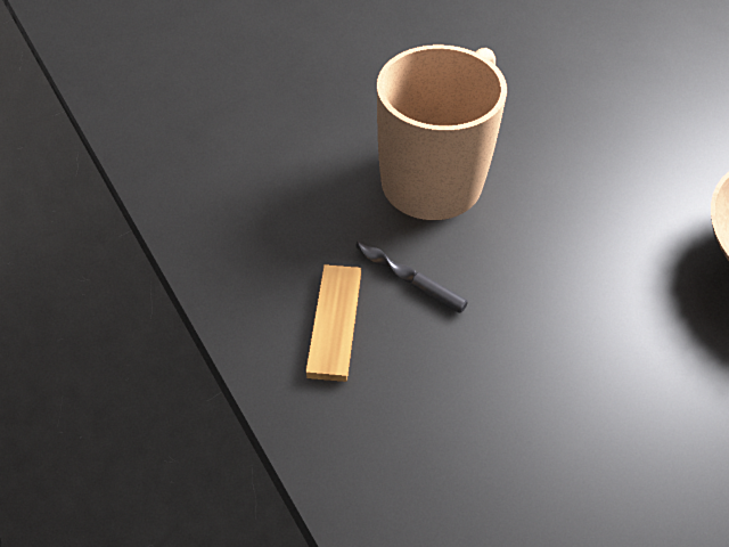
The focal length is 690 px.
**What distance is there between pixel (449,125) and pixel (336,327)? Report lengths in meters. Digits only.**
0.121

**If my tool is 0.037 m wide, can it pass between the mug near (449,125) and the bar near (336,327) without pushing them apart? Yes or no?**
yes

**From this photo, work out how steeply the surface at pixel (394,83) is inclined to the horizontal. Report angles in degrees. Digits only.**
90

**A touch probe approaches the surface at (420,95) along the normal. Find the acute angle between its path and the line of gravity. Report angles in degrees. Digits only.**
88

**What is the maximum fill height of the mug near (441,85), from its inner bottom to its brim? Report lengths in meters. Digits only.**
0.070

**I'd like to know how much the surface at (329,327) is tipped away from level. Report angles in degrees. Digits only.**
0

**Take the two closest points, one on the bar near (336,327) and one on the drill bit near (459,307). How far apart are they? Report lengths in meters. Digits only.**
0.010

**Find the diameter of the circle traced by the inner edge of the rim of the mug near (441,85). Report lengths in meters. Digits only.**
0.064

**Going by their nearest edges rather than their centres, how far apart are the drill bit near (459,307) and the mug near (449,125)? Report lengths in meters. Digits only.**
0.034

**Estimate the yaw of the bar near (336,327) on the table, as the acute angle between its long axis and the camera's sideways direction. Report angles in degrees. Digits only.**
84

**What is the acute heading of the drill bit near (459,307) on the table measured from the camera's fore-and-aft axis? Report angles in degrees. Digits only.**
53

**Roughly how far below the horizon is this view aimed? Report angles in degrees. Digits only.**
55

